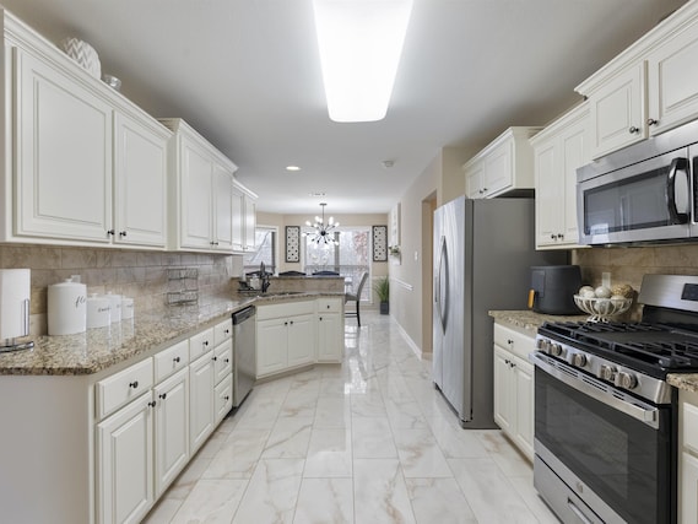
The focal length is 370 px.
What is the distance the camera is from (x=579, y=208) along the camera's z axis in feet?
6.78

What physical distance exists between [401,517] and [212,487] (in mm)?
1039

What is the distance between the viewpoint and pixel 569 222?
2269 mm

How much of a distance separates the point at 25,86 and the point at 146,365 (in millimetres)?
1233

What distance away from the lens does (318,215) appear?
9168 millimetres

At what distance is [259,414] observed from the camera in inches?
119

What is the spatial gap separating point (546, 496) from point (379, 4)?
2.41 metres

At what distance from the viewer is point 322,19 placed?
1.56 meters

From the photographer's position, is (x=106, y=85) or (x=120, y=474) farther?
(x=106, y=85)

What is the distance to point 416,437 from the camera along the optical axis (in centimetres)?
261

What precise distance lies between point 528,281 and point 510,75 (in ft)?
4.69

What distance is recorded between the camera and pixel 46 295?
1.90m

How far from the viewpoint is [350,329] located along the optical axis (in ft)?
22.2

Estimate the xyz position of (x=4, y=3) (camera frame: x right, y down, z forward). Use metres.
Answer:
(-1.55, -1.16, 1.63)

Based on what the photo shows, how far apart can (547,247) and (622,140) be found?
89 centimetres

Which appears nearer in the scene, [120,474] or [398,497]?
[120,474]

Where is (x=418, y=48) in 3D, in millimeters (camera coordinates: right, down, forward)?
(390, -1191, 2045)

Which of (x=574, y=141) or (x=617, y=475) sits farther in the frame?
(x=574, y=141)

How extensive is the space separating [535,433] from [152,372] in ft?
6.59

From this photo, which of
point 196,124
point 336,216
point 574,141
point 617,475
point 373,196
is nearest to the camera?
point 617,475

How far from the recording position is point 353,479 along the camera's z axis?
211 centimetres

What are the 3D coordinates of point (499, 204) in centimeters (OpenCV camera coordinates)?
(113, -43, 274)

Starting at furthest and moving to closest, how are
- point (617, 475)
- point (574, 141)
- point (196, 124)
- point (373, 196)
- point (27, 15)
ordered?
point (373, 196) → point (196, 124) → point (574, 141) → point (27, 15) → point (617, 475)
